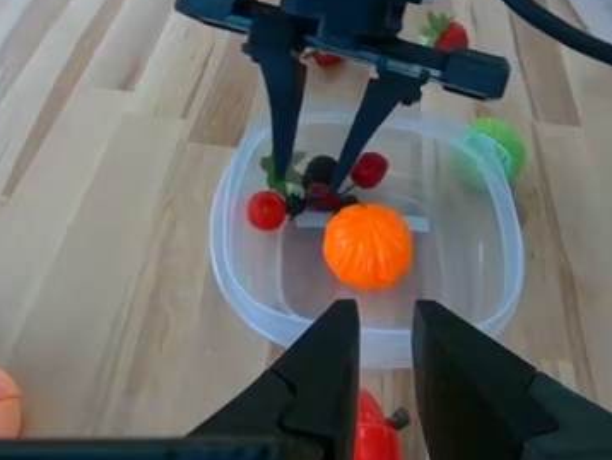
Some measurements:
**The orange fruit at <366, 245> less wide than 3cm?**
No.

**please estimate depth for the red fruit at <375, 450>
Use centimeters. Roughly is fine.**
About 25cm.

